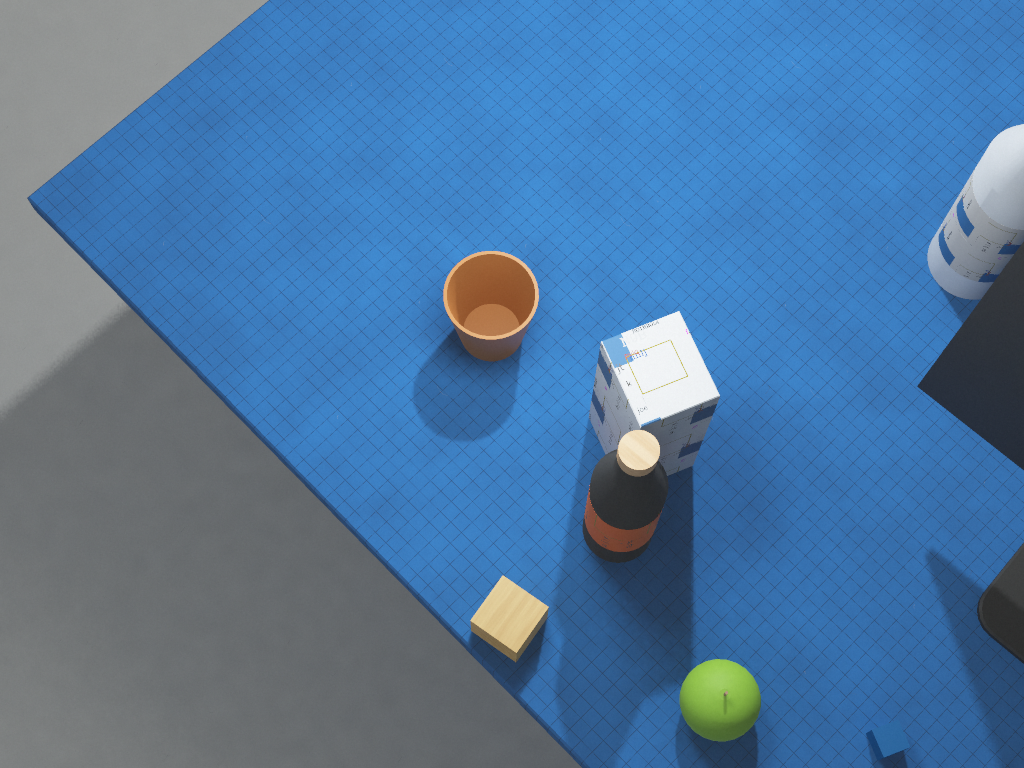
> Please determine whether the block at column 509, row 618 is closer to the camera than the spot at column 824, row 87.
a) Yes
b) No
a
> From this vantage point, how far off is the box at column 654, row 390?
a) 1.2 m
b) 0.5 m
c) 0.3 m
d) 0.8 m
a
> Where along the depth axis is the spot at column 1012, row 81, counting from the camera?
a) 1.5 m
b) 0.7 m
a
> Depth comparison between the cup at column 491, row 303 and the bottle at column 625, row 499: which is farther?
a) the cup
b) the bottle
a
